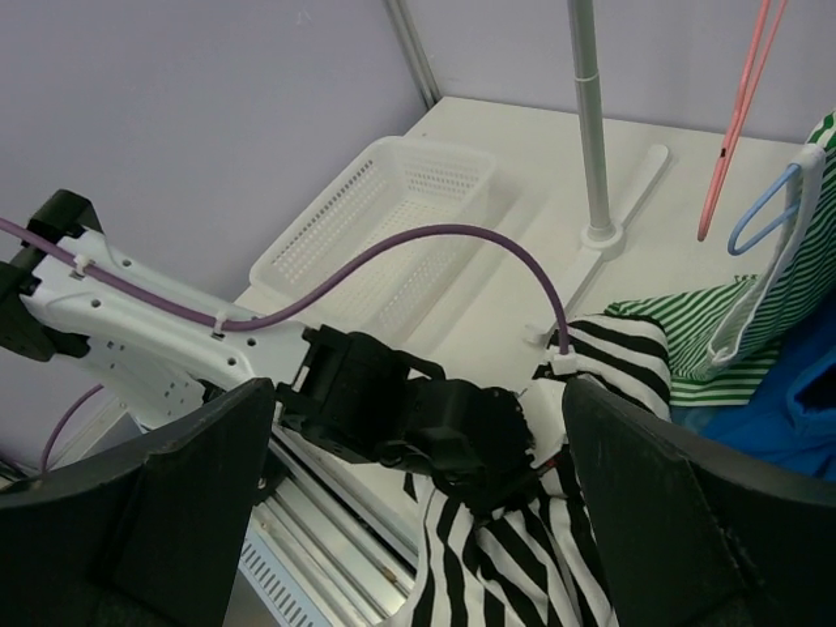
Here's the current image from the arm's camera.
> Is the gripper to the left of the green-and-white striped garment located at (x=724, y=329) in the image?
Yes
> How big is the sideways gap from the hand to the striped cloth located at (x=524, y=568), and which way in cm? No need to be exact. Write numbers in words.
Nine centimetres right
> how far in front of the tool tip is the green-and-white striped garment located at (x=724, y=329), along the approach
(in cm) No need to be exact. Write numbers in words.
Fifteen centimetres
